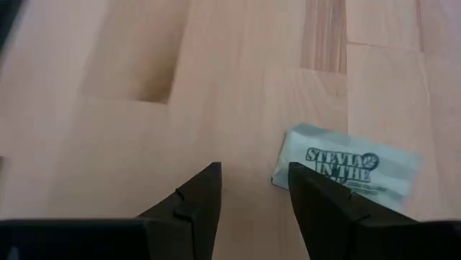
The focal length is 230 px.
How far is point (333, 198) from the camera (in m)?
0.070
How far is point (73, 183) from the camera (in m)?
0.110
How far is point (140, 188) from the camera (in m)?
0.111
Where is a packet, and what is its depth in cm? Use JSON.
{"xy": [348, 167], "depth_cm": 11.7}
